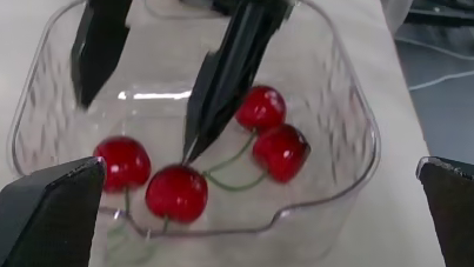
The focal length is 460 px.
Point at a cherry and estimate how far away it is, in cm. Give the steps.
Position in the image: (281, 149)
Opposite edges: (263, 132), (300, 169)
Apparent span = sqrt((300 - 263)^2 + (169 - 132)^2) = 52 px
Physical span ≈ 2.9 cm
Distance from the camera = focal length * physical span / apparent span = 460 * 2.9 / 52 = 25.7 cm
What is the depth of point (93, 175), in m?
0.094
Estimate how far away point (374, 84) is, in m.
0.327
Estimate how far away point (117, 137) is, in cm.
25.5
